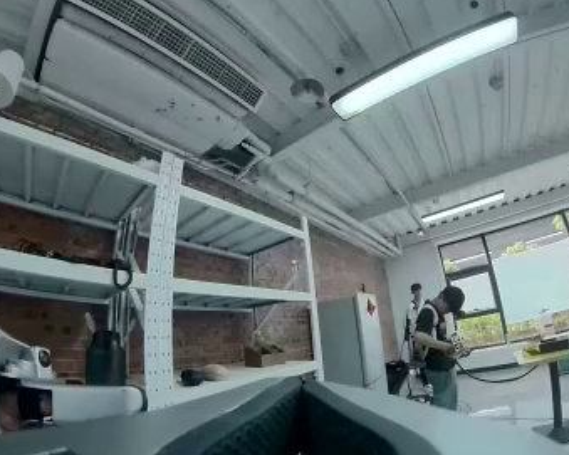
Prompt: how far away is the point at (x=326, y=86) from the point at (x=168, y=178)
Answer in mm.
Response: 1392

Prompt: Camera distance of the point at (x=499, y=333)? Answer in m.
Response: 3.425

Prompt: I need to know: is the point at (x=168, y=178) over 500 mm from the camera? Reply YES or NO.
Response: YES

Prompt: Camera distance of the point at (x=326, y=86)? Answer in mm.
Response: 1794

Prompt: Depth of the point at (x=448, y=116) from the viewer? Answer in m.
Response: 2.018

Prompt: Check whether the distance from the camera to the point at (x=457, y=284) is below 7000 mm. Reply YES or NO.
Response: YES

